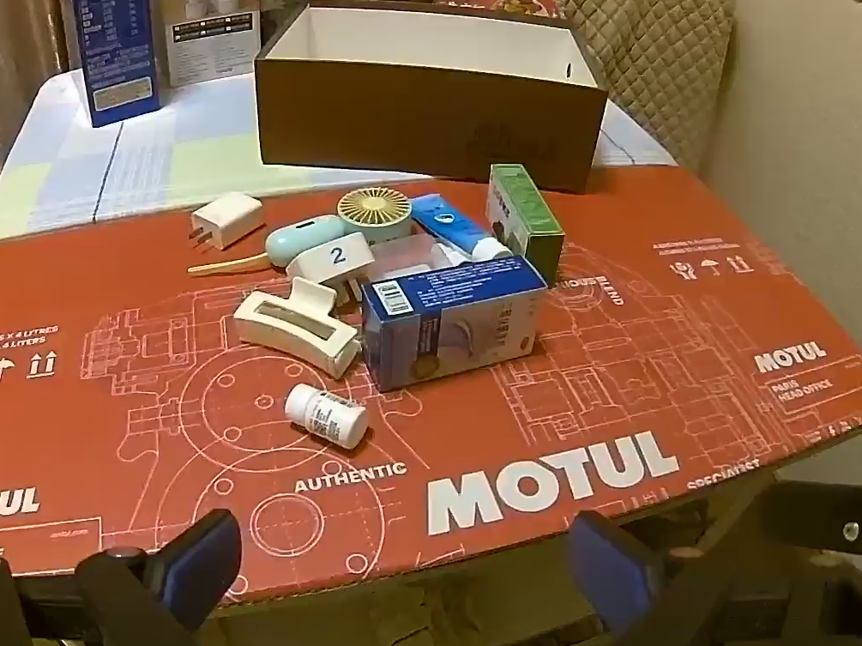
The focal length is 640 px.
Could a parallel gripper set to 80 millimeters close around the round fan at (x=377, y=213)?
Yep.
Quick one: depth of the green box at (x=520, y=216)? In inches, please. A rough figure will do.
19 inches or so.
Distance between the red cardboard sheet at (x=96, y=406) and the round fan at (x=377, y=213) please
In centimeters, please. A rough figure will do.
Looks like 27 centimeters.
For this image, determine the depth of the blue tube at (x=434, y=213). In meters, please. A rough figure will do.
It's about 0.58 meters away.
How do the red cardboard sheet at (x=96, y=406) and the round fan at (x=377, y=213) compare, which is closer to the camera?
Should be the red cardboard sheet.
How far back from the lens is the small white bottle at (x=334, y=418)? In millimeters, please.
380 millimeters, roughly.
